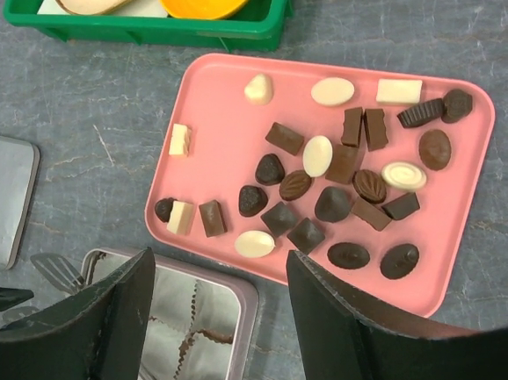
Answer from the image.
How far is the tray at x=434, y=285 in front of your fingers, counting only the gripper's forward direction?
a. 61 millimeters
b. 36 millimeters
a

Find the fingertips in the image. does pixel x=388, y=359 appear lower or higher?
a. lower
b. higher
a

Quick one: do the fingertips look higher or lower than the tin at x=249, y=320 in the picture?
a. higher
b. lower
a

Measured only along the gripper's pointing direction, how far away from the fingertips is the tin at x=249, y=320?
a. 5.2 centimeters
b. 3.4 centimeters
a

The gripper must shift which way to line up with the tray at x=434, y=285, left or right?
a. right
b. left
a

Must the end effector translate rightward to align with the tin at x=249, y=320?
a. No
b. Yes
b

